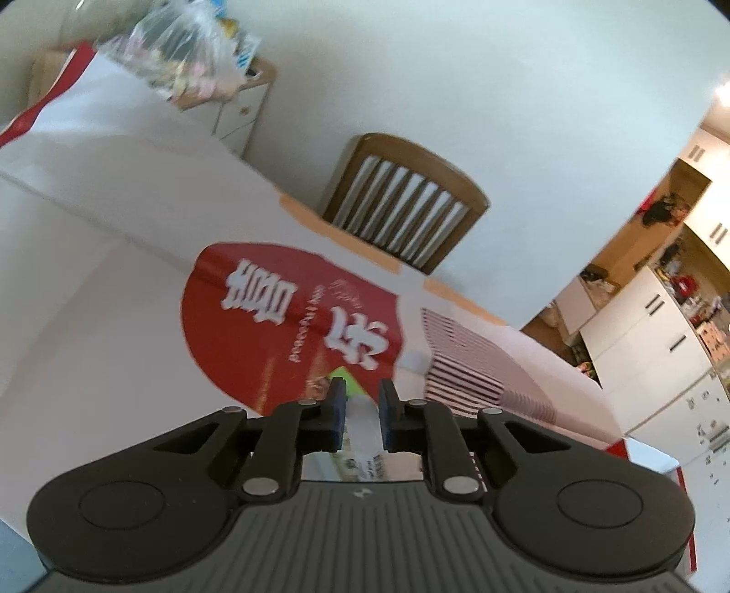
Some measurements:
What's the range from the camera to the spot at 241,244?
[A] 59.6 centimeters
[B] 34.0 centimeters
B
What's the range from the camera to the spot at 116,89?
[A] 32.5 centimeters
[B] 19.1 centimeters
A
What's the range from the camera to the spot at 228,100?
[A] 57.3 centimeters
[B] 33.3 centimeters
A
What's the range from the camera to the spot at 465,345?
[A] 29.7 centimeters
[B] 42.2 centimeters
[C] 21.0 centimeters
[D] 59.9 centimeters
B
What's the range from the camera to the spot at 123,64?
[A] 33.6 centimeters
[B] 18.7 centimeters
A
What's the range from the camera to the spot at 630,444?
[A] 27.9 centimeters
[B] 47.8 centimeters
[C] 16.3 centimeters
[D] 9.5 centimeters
A
